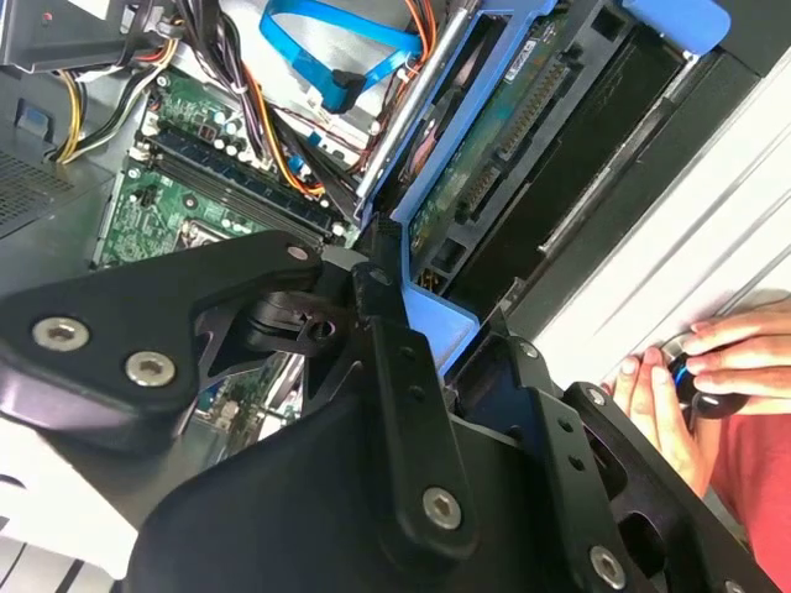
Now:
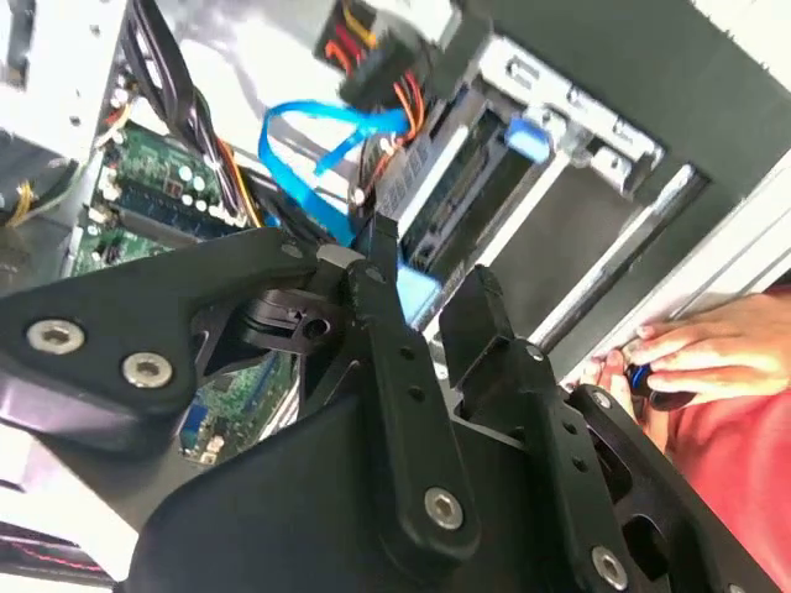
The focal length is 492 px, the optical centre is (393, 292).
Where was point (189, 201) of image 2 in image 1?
[221, 146]
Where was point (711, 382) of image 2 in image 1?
[765, 383]
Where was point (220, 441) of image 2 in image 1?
[235, 408]
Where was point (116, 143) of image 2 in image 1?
[159, 86]
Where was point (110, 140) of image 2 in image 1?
[153, 81]
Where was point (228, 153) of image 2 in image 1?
[254, 84]
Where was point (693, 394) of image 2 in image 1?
[746, 397]
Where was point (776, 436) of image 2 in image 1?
out of view
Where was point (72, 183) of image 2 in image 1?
[117, 127]
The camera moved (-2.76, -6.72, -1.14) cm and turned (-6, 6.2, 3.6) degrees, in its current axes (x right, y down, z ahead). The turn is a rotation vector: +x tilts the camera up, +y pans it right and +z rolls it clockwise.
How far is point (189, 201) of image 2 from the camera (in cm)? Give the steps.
Match in image 1: (221, 146)
Lens distortion: small
Corrected for the turn = (221, 146) rotated by (6, -6.2, -3.6) degrees = (139, 93)
Disparity in y = 93 - 201 = -108 px
Pixels from centre = 93 - 292 = -199 px
Depth = (focal length * move down - pixels from centre * move ahead) / disparity = (492 * (-6.72) - (-199) * (-1.14)) / (-108) = (-3306.24 - 226.86) / (-108) = -3533.1 / (-108) = 32.7 cm
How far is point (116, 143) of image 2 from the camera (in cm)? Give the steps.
Match in image 1: (159, 86)
Lens distortion: small
Corrected for the turn = (159, 86) rotated by (6, -6.2, -3.6) degrees = (59, 26)
Disparity in y = 26 - 143 = -117 px
Pixels from centre = 26 - 292 = -266 px
Depth = (focal length * move down - pixels from centre * move ahead) / disparity = (492 * (-6.72) - (-266) * (-1.14)) / (-117) = (-3306.24 - 303.24) / (-117) = -3609.48 / (-117) = 30.9 cm
